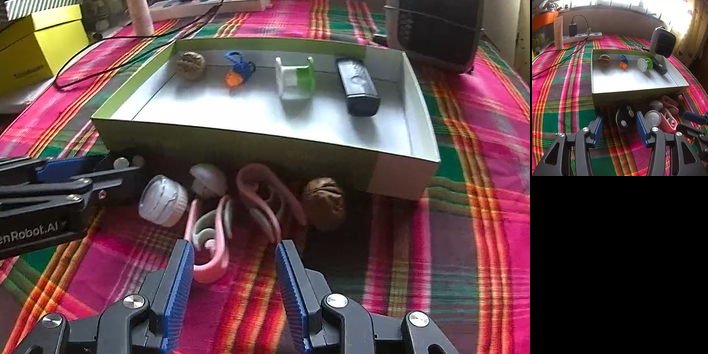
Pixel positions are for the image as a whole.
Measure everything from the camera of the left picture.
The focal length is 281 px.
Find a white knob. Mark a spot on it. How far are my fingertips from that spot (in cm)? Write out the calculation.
Where the fingertips would meet: at (233, 254), depth ≈ 12.9 cm
White knob: at (207, 180), depth ≈ 15.8 cm
Forward = object depth − fingertip depth = 15.8 − 12.9 = 2.9 cm
Right of the fingertips ≈ -1.5 cm
Down from the fingertips ≈ -3.4 cm
Distance = √(forward² + right² + down²) = √(2.9² + (-1.5)² + (-3.4)²) = 4.7 cm
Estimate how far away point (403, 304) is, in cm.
11.2
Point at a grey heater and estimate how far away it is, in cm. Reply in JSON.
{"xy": [434, 10], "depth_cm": 19.5}
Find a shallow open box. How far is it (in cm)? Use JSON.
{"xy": [422, 127], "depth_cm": 15.3}
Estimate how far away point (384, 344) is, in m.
0.061
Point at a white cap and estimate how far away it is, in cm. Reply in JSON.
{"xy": [164, 207], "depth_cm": 15.1}
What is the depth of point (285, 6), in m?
0.432
